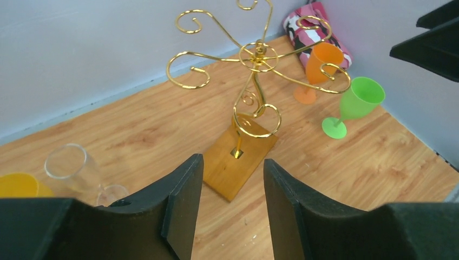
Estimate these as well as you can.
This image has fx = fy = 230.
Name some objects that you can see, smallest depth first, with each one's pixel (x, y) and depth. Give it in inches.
green plastic goblet: [364, 95], 22.4 in
orange plastic goblet: [325, 52], 24.2 in
pink patterned fabric bag: [300, 37], 31.6 in

